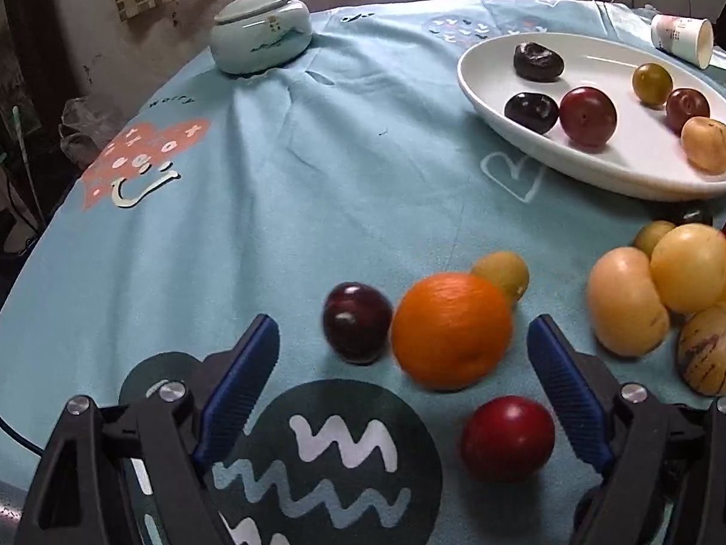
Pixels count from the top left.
**Question:** Teleop here, how wide is the round orange fruit at (451, 331) so I can set the jaws? No need to be exact.
**Answer:** 4 cm.

**Question:** Quick one: the round orange fruit at (451, 331) or the oval white ceramic plate at (628, 180), which is farther out from the camera?
**Answer:** The oval white ceramic plate.

